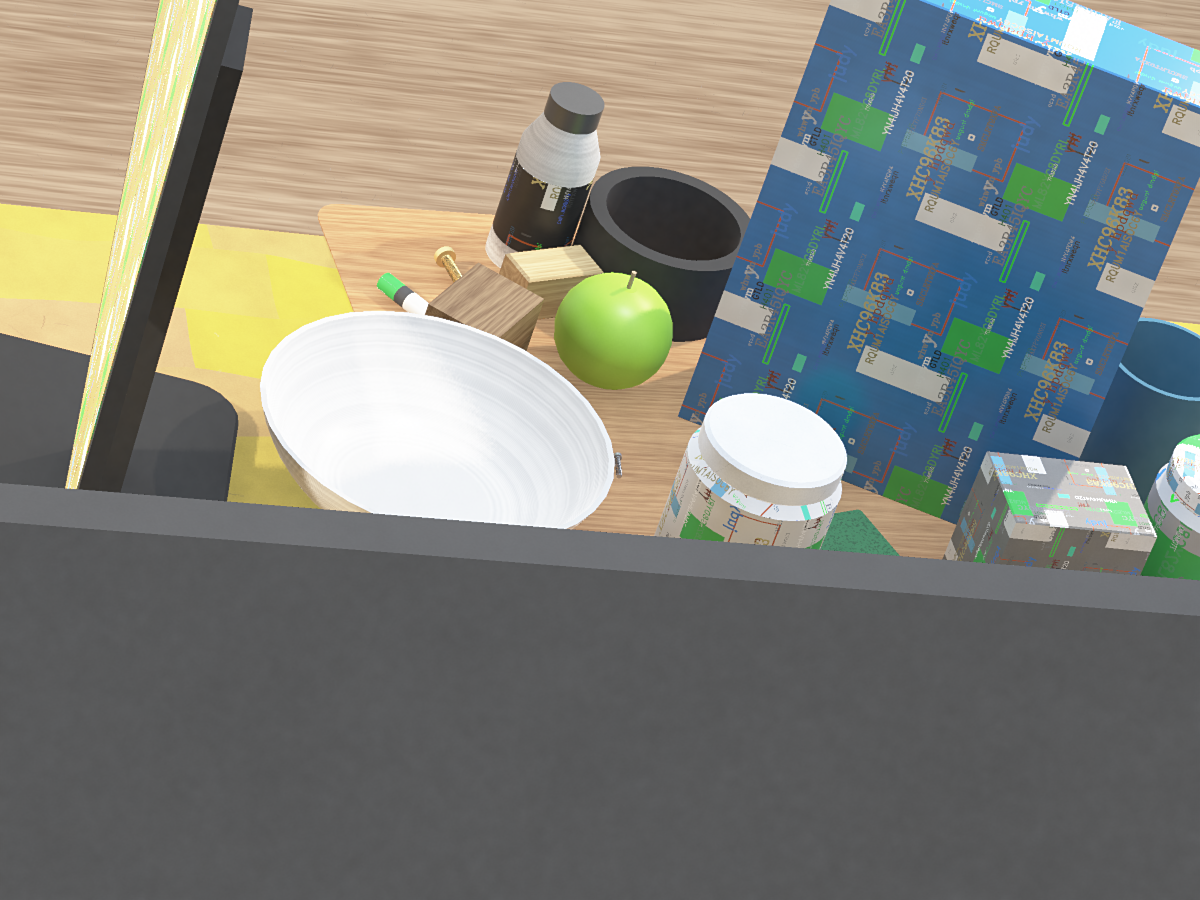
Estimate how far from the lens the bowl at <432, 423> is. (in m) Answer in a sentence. The image puts the bowl at <432, 423> at a depth of 2.59 m.
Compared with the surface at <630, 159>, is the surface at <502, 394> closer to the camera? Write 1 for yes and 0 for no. 1
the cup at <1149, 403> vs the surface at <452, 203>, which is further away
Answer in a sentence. Checking the cup at <1149, 403> against the surface at <452, 203>, the farther from the camera turns out to be the surface at <452, 203>.
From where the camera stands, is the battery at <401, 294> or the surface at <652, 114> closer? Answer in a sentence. Of the surface at <652, 114> and the battery at <401, 294>, the one nearer the lens is the battery at <401, 294>.
